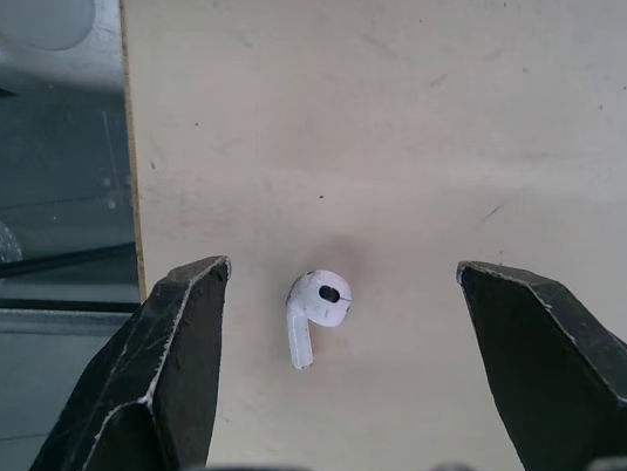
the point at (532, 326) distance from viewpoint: 8 centimetres
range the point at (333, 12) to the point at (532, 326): 10 centimetres
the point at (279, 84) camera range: 13 centimetres
